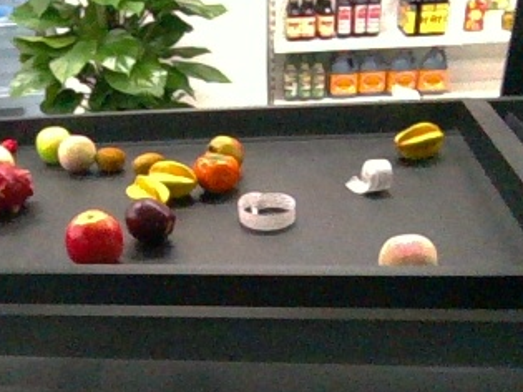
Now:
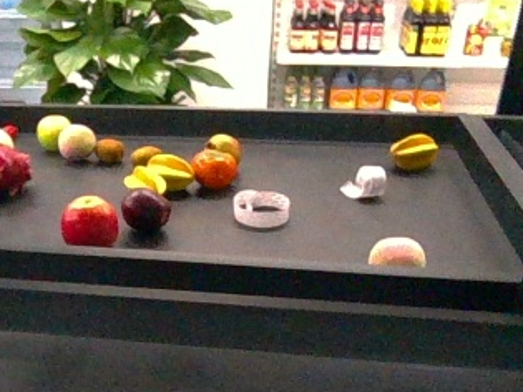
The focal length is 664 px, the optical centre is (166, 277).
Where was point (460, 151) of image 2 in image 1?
[466, 137]
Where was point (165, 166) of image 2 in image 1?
[167, 173]
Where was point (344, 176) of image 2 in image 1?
[349, 171]
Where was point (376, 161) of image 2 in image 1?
[380, 154]
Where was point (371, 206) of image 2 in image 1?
[378, 201]
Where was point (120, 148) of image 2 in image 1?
[121, 156]
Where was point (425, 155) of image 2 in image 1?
[431, 143]
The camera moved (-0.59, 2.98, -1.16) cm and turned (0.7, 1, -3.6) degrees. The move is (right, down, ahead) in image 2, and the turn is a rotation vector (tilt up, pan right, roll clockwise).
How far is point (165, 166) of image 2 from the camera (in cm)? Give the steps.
In image 1: (167, 173)
Lens distortion: small
Corrected for the turn = (167, 173) rotated by (-0.7, -1, 3.6) degrees = (162, 181)
Shift in y = 181 - 166 = 15 px
Pixels from centre = 181 - 277 = -96 px
Depth = (focal length * move down - pixels from centre * move ahead) / shift = (664 * 2.98 - (-96) * (-1.16)) / 15 = (1978.72 - 111.36) / 15 = 1867.36 / 15 = 124.5 cm
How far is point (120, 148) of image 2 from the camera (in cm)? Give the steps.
In image 1: (121, 156)
Lens distortion: small
Corrected for the turn = (121, 156) rotated by (-0.7, -1, 3.6) degrees = (117, 161)
Shift in y = 161 - 148 = 13 px
Pixels from centre = 161 - 277 = -116 px
Depth = (focal length * move down - pixels from centre * move ahead) / shift = (664 * 2.98 - (-116) * (-1.16)) / 13 = (1978.72 - 134.56) / 13 = 1844.16 / 13 = 141.9 cm
